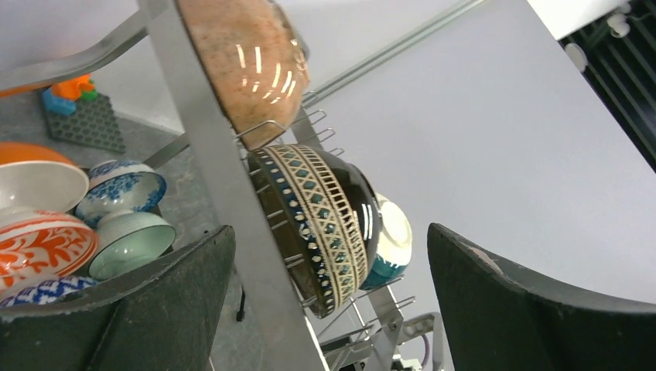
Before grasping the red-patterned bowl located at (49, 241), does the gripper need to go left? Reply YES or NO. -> YES
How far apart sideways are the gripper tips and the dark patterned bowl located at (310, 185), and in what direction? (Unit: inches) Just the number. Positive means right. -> -0.4
